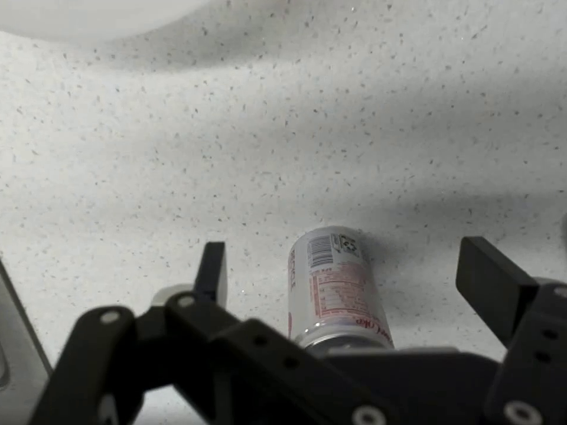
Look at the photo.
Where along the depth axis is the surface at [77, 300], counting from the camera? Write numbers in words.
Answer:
Thirty-four centimetres.
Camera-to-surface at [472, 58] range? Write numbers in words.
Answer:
Twenty-five centimetres.
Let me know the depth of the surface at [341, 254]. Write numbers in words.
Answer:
Twenty-seven centimetres.
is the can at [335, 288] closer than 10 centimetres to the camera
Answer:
Nope.
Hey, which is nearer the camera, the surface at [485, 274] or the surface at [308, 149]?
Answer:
The surface at [485, 274].
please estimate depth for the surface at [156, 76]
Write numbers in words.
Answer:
Twenty-six centimetres.
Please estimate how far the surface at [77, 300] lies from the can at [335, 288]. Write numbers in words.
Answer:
Twenty-two centimetres.
